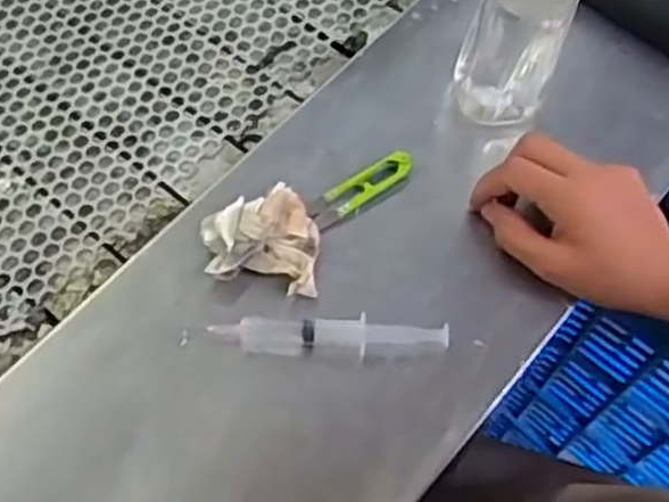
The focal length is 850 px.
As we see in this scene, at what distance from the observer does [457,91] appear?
642 millimetres

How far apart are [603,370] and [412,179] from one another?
1.128 ft

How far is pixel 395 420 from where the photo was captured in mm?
540

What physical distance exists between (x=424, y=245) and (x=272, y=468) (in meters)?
0.190

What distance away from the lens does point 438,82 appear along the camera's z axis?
652 mm

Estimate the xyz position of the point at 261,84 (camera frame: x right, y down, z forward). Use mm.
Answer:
(-61, -136, 691)

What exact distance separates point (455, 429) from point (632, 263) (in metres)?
0.151

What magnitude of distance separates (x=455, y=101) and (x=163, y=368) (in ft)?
0.956

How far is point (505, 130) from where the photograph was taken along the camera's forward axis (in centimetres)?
64.1

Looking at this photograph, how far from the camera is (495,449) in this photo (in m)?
0.656

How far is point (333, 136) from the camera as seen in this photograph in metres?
0.625

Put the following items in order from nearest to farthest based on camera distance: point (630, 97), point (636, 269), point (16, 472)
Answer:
point (16, 472) → point (636, 269) → point (630, 97)

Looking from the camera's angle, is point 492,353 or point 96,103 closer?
point 492,353

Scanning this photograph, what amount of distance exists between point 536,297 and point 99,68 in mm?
391

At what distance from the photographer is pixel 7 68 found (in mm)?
689

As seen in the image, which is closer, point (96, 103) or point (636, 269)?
point (636, 269)

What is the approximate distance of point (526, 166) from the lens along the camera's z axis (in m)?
0.559

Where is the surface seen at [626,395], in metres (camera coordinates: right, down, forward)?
(0.275, 0.137, 0.835)

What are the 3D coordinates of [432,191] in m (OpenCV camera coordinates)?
(0.070, -0.042, 0.618)

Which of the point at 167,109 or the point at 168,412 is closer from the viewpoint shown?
the point at 168,412

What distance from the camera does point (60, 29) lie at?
0.711 m

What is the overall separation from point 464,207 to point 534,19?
0.459 ft

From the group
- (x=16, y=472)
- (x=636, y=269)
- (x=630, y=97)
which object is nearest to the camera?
(x=16, y=472)
